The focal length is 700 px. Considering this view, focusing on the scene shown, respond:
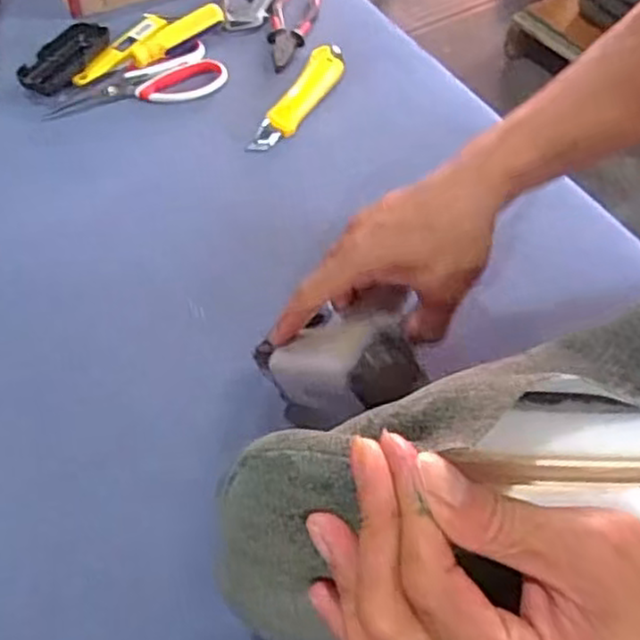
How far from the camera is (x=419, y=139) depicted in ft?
2.23

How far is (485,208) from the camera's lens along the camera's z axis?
41.6 cm

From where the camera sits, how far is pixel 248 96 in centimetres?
68.8

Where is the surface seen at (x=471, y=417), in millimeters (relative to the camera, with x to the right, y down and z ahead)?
(50, 30, 265)

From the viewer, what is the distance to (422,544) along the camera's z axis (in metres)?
0.26

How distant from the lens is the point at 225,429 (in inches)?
19.94

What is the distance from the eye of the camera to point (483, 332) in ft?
1.93

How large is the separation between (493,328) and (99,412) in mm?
308

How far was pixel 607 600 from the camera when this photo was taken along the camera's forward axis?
250mm

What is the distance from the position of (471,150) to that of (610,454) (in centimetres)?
19.6

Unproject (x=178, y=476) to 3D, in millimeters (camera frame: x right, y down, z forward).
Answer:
(-96, 99, 487)

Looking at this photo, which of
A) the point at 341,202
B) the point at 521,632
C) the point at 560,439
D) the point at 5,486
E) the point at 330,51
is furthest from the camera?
the point at 330,51

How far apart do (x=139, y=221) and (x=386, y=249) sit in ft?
0.83

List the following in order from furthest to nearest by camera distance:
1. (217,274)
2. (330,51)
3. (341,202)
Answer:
1. (330,51)
2. (341,202)
3. (217,274)

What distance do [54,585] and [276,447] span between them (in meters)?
0.24

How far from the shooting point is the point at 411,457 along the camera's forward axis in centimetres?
26.6

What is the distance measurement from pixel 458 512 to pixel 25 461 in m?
0.33

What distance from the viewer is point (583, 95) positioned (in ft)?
1.33

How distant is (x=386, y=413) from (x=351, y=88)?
1.595 feet

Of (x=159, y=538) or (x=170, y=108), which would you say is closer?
(x=159, y=538)

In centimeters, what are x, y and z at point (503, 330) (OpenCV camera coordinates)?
(13.9, 0.2, 59.1)

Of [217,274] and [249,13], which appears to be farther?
[249,13]

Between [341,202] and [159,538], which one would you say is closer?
[159,538]
